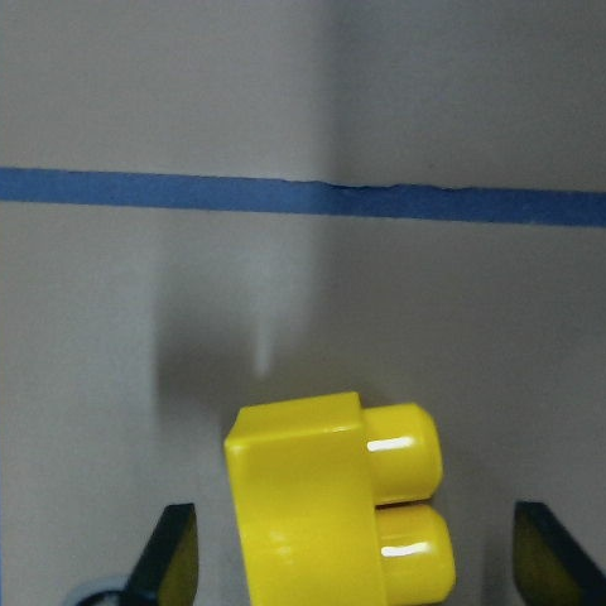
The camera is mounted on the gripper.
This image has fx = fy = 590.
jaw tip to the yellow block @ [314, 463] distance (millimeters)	20
